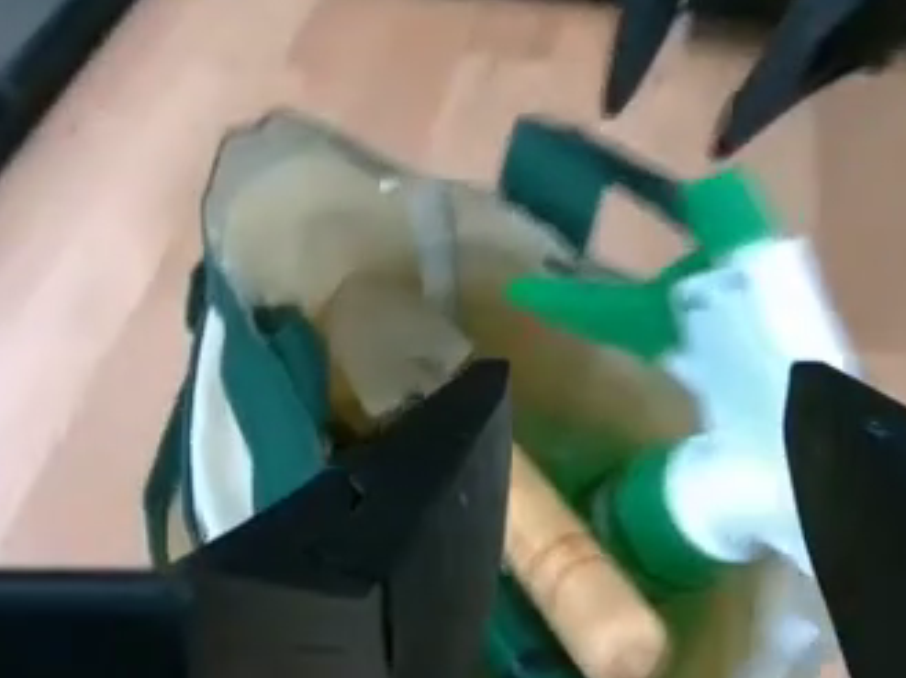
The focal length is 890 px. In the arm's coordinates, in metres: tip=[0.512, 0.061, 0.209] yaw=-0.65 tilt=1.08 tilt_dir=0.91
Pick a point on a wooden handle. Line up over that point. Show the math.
Wooden handle: pixel (571, 563)
Going straight down, the gripper lands at: (611, 611)
Gap right in the image ≈ -0.008 m
Gap up in the image ≈ 0.010 m
Image right, in the arm's axes = (cos(yaw), sin(yaw)) = (cos(-0.65), sin(-0.65)) = (0.796, -0.605)
Image up, in the arm's axes = (-sin(yaw), cos(yaw)) = (0.605, 0.796)
Move = gap right × image right + gap up × image up = -0.008 × (0.796, -0.605) + 0.010 × (0.605, 0.796) = (0.000, 0.013) m
Goal = tip + move = (0.512, 0.061) + (0.000, 0.013) = (0.512, 0.074) m
Length of the move = √(0.000² + 0.013²) = 0.013 m
Lined up before moving (within 0.02 m)? 0.013 < 0.02, so yes
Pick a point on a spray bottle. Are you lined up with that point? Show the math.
Spray bottle: pixel (736, 359)
Going straight down, the gripper lands at: (611, 611)
Gap right in the image ≈ 0.021 m
Gap up in the image ≈ 0.031 m
Image right, in the arm's axes = (cos(yaw), sin(yaw)) = (cos(-0.65), sin(-0.65)) = (0.796, -0.605)
Image up, in the arm's axes = (-sin(yaw), cos(yaw)) = (0.605, 0.796)
Move = gap right × image right + gap up × image up = 0.021 × (0.796, -0.605) + 0.031 × (0.605, 0.796) = (0.035, 0.012) m
Goal = tip + move = (0.512, 0.061) + (0.035, 0.012) = (0.547, 0.073) m
Length of the move = √(0.035² + 0.012²) = 0.037 m
Lined up (within 0.02 m)? 0.037 ≥ 0.02, so no
